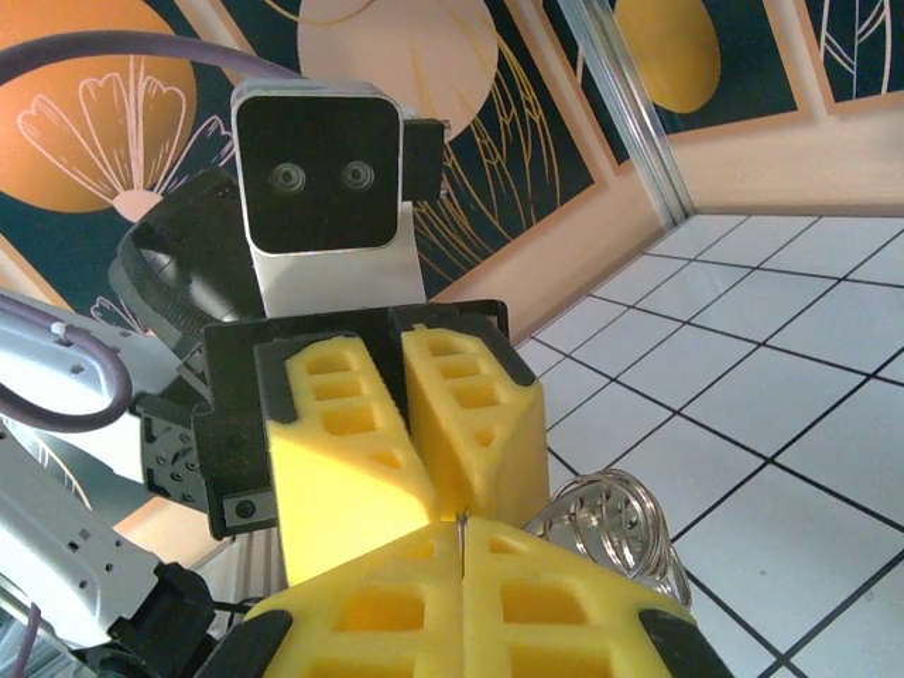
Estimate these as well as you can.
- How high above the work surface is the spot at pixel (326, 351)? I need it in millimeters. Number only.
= 285
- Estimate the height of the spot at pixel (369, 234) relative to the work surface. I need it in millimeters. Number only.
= 299
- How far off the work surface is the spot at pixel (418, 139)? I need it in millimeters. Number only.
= 313
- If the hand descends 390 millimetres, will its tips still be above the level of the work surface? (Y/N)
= N
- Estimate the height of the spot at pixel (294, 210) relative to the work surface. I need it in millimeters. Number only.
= 316
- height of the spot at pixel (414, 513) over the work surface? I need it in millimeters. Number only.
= 266
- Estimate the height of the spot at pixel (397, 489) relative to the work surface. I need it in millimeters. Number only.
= 271
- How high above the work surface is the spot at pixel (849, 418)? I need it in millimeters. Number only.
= 0
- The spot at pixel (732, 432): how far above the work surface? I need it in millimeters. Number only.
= 0
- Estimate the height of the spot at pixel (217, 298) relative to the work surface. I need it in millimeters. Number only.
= 304
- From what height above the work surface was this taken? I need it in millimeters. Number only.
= 318
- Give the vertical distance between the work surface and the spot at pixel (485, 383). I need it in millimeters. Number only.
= 264
